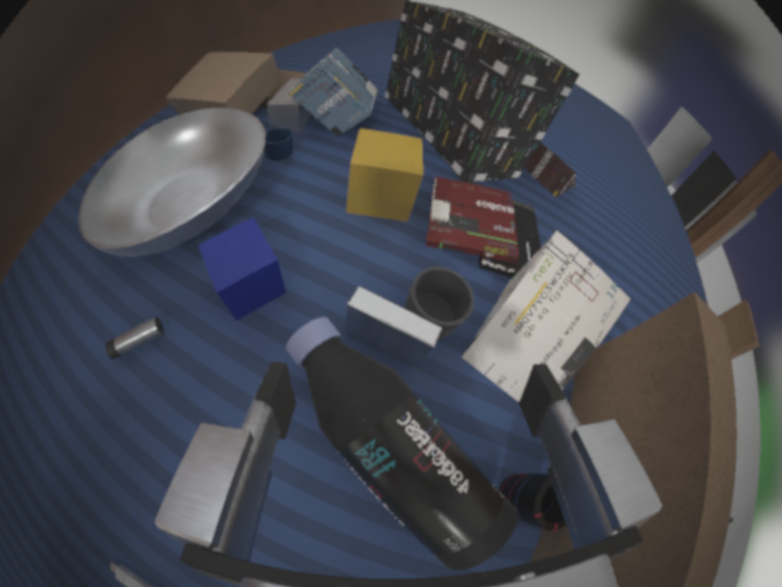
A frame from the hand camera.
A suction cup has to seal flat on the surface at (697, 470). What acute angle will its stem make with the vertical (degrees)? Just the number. 90
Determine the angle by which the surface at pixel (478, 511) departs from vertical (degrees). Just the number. 79
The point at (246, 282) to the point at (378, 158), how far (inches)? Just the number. 5
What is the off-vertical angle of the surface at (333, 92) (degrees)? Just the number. 0
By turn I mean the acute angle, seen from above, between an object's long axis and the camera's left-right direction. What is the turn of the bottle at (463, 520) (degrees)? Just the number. 50
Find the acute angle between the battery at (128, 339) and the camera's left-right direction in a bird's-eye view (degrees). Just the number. 29
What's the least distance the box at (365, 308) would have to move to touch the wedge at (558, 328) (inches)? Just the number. 1
